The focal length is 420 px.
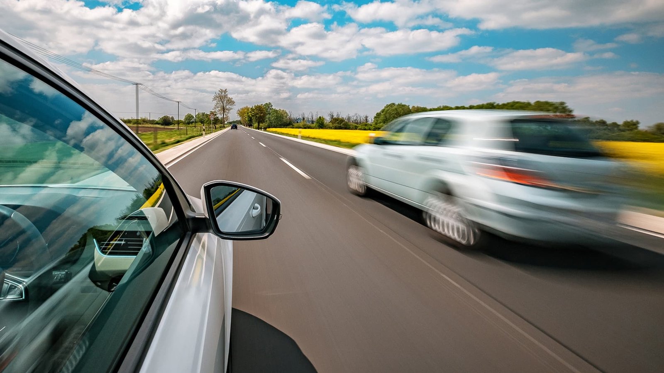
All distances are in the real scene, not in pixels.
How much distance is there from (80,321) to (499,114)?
15.0ft

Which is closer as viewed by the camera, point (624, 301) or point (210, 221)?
point (210, 221)

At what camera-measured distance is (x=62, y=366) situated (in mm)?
806

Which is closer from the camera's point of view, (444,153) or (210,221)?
(210,221)

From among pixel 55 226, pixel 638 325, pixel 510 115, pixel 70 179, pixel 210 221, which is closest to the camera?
pixel 55 226

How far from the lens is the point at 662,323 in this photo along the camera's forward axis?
2.95 m

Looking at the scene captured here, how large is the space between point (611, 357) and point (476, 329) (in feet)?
2.52

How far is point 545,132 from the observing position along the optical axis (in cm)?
421

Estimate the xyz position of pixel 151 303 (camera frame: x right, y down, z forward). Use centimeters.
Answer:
(-52, 34, 120)

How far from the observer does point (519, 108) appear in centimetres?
540

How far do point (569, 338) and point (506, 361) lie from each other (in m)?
0.62

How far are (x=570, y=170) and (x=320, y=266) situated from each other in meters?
2.55

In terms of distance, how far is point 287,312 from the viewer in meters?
3.01

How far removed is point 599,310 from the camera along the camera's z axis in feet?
10.3

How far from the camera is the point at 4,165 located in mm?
877

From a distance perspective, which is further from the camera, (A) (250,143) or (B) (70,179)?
(A) (250,143)

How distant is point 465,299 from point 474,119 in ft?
7.66

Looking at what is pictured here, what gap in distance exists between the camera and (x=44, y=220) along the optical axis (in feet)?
3.59

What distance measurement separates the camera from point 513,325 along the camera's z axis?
2.88 metres

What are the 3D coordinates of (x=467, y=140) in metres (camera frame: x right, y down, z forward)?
(1.56, -0.53, 4.80)

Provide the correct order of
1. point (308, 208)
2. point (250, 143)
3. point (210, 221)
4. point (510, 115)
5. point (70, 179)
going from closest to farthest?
point (70, 179) → point (210, 221) → point (510, 115) → point (308, 208) → point (250, 143)

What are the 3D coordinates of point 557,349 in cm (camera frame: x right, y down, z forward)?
(138, 100, 255)

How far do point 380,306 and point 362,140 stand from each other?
32.6m
